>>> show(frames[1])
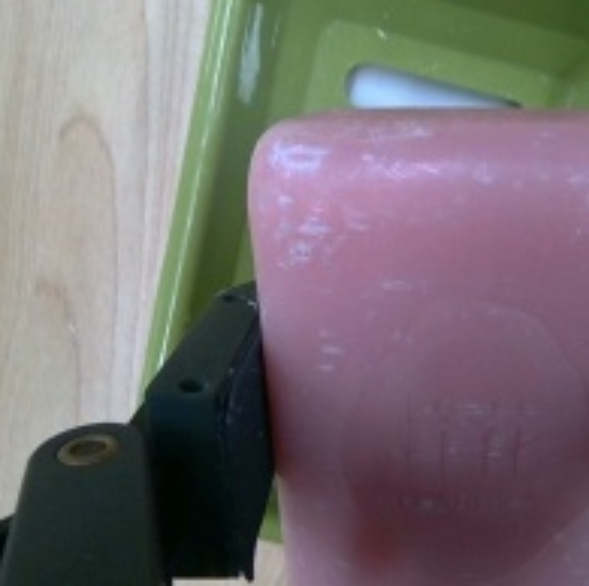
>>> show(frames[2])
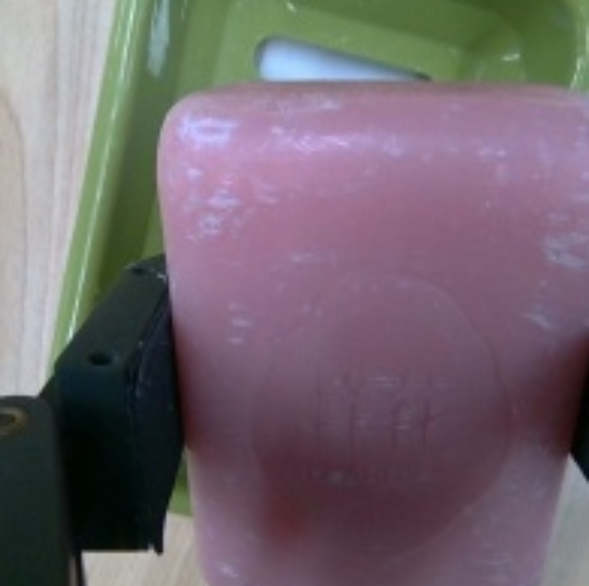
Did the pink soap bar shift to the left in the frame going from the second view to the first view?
no
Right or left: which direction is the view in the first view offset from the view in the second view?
left
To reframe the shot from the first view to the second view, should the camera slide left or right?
right
